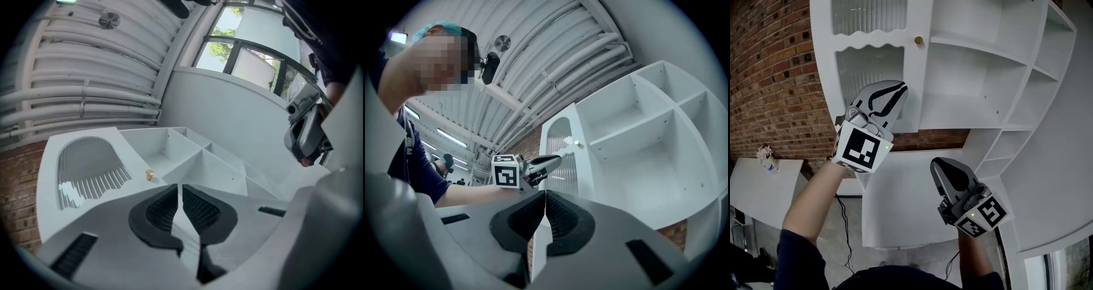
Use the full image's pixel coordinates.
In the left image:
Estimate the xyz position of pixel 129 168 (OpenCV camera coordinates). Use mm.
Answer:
(-136, 64, 201)

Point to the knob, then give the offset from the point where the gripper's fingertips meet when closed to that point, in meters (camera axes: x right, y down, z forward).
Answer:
(149, 175), offset (-0.085, 0.023, 0.083)

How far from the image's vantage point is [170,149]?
0.69m

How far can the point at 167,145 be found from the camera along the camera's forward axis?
706 millimetres

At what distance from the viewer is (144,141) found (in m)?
0.54

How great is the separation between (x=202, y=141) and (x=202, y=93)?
70.7 centimetres

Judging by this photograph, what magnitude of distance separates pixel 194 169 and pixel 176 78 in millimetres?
1416

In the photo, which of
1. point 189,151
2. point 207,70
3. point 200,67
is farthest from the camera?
point 200,67

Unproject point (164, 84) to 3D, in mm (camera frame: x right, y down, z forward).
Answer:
(-282, -1027, 1267)

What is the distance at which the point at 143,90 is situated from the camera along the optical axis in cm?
123.1

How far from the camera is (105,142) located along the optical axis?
24.6 centimetres

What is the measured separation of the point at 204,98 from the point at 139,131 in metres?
0.97

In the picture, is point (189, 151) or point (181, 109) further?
point (181, 109)

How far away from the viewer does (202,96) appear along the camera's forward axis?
106.1cm

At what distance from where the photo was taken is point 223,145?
1022mm

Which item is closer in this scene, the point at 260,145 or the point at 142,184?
the point at 142,184

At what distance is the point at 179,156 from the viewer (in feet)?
2.16

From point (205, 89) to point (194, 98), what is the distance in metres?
0.20
